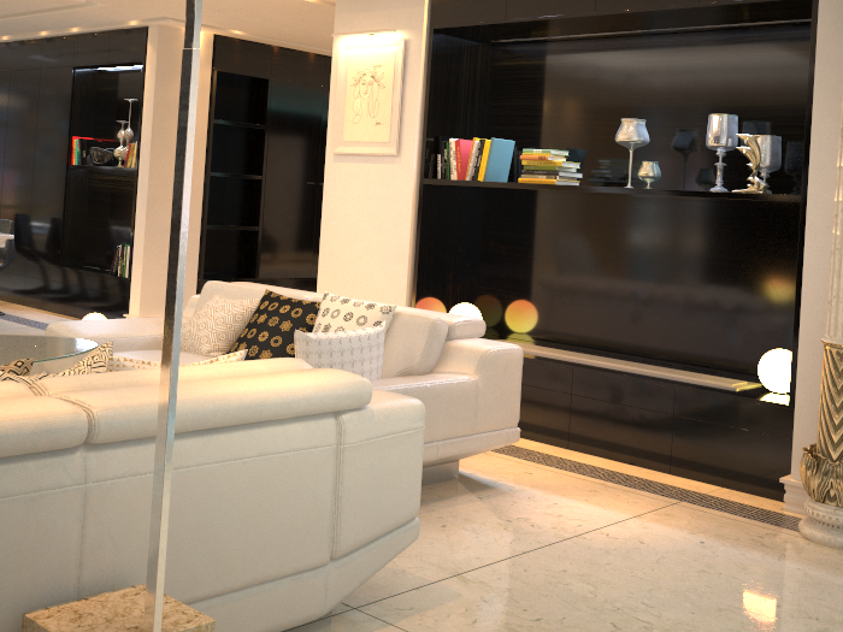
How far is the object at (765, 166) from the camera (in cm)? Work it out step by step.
Opposite edges: (766, 134), (765, 192)
Physical span ≈ 29.2 cm
Span in the image = sqrt((766 - 765)^2 + (192 - 134)^2) = 58 px
Focal length ≈ 1070 px
Depth = focal length * physical span / span in the image = 1070 * 29.2 / 58 = 538.7 cm
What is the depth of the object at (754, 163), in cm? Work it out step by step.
Opposite edges: (753, 134), (749, 192)
Physical span ≈ 28.2 cm
Span in the image = sqrt((753 - 749)^2 + (192 - 134)^2) = 58 px
Depth = focal length * physical span / span in the image = 1070 * 28.2 / 58 = 520.2 cm
